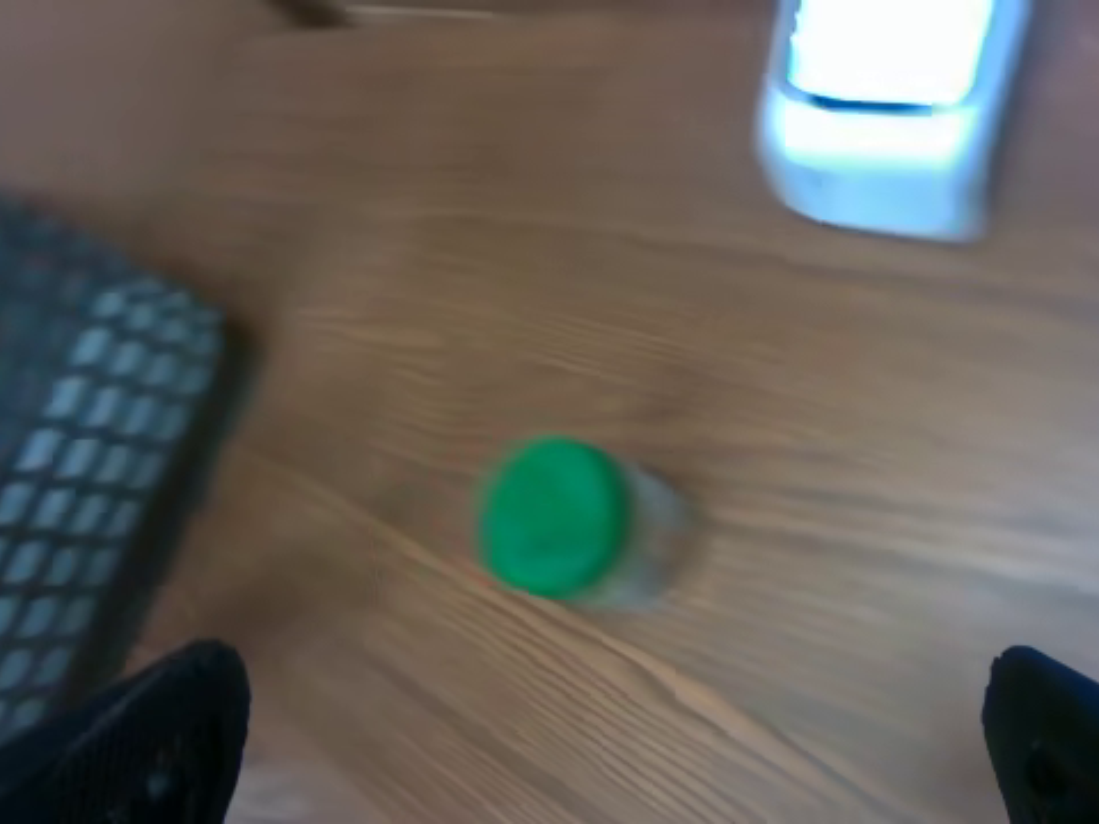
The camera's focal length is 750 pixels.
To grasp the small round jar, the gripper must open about sixty-two millimetres.
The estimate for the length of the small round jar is ninety-two millimetres.
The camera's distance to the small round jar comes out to two hundred ninety-three millimetres.
